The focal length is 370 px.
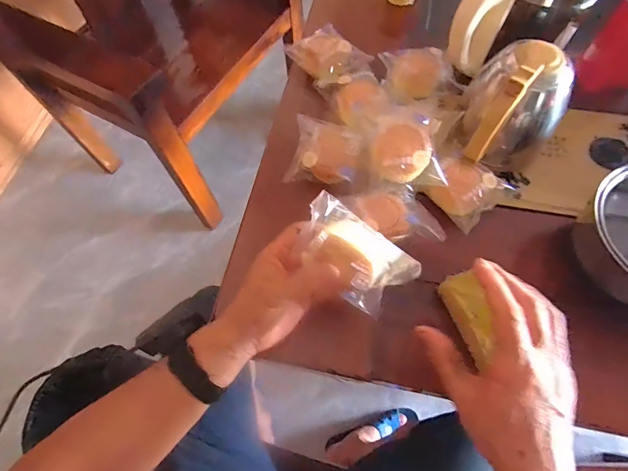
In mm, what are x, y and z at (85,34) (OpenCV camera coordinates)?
(-661, -583, 1059)

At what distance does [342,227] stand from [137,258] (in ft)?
3.339

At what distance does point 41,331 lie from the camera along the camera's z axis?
109.5 centimetres

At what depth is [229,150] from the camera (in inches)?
60.50

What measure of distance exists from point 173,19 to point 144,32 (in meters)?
0.141

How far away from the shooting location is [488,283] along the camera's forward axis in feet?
1.001

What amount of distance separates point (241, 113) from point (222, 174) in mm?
264

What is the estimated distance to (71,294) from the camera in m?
1.119

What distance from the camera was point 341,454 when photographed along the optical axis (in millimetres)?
840

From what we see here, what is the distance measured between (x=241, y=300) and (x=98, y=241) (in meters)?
1.057

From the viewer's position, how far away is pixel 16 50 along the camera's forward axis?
96.7 centimetres

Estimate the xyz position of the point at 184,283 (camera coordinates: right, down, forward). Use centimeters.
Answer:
(-44.2, 16.5, 124.6)

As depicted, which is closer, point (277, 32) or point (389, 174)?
point (389, 174)

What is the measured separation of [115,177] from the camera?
136.2 cm

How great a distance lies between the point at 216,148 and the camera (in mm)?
1513

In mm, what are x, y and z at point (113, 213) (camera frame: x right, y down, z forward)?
(-751, -82, 1372)

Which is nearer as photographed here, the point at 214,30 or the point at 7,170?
the point at 214,30

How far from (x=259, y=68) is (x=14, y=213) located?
3.454 feet

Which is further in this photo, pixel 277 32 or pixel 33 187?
pixel 33 187

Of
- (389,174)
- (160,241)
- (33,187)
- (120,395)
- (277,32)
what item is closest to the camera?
(120,395)

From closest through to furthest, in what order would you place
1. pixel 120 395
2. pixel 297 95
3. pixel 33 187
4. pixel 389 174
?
pixel 120 395 → pixel 389 174 → pixel 297 95 → pixel 33 187

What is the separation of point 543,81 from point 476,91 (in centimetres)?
7.7

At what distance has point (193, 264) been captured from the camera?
1.251m
